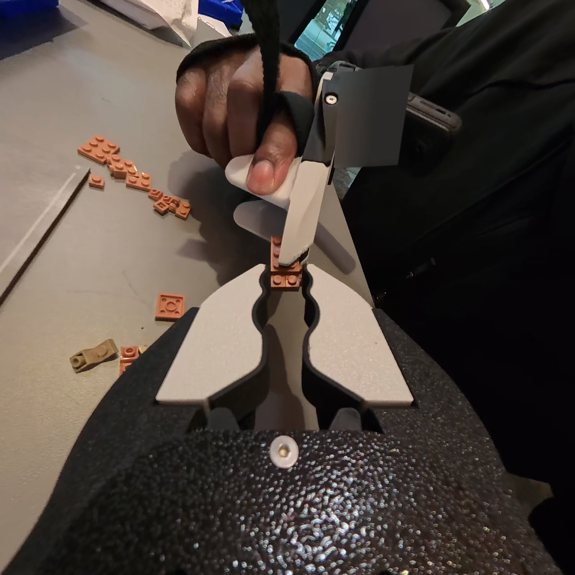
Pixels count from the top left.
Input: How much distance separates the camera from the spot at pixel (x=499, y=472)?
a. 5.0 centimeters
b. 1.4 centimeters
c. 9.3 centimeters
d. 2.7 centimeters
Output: a. 5.0 centimeters
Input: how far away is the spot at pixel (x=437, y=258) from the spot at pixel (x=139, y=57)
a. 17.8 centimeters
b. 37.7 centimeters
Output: b. 37.7 centimeters
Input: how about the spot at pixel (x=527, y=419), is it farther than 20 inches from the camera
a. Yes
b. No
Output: b. No
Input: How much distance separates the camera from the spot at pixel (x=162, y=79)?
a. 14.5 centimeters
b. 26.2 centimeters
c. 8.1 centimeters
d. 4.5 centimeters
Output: b. 26.2 centimeters
